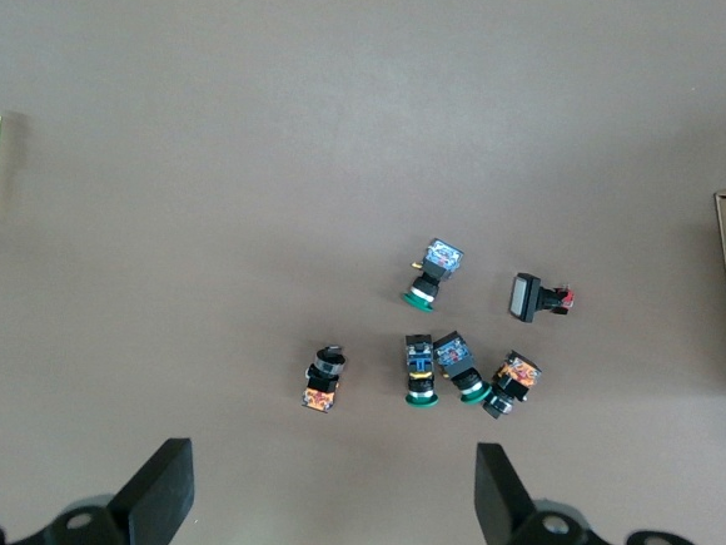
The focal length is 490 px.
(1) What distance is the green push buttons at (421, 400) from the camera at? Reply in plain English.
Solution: 560 mm or so.
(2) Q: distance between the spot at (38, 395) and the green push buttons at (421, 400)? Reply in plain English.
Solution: Just about 488 mm.
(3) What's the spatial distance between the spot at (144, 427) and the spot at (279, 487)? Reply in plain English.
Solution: Straight line: 190 mm.
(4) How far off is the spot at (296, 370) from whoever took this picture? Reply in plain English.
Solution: Around 592 mm.
